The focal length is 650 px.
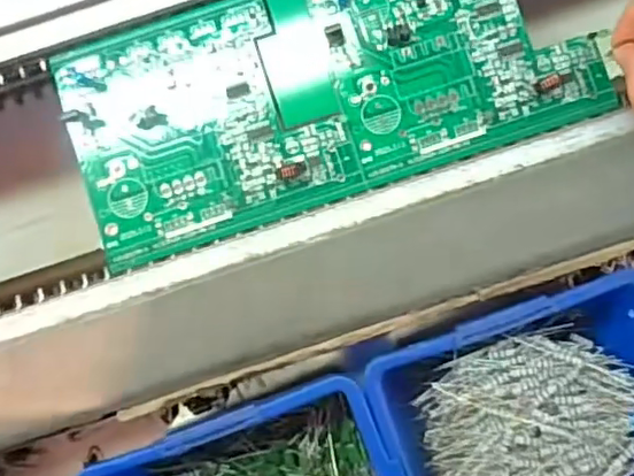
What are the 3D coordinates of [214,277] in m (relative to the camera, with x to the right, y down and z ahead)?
(-0.041, 0.015, 0.268)

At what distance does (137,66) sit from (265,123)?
0.06 m

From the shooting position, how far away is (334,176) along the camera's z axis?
271mm

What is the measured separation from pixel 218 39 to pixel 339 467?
0.20 m

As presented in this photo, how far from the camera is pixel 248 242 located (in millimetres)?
269

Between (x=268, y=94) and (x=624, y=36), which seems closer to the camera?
(x=624, y=36)

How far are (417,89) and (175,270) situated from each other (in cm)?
12.5

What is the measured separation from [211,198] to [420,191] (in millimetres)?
88

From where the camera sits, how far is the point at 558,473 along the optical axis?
0.864ft

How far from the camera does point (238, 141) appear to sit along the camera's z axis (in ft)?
0.90

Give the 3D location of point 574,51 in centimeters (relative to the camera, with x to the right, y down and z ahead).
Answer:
(10.9, -7.9, 26.1)

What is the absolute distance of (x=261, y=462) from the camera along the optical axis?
311 mm

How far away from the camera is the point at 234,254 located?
268 mm

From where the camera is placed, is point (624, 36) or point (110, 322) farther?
point (110, 322)

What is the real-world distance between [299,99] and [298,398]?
4.74 inches

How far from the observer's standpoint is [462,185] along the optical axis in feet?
0.85

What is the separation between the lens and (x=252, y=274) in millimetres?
266

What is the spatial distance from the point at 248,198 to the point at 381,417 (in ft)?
0.34

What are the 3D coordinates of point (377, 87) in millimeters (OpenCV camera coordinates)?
(26, -64, 267)

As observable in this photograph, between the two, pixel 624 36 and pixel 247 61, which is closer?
pixel 624 36

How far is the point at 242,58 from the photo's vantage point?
0.27 metres
